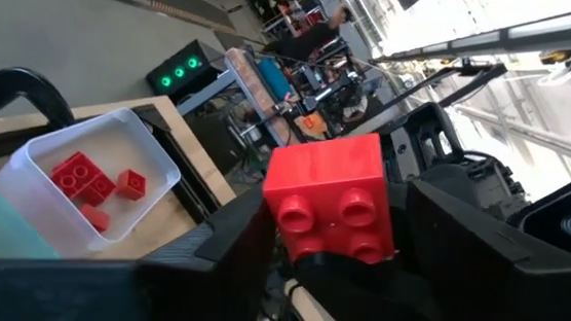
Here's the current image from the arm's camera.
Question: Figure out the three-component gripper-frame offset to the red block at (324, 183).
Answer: 9mm left, 13mm up, 15mm back

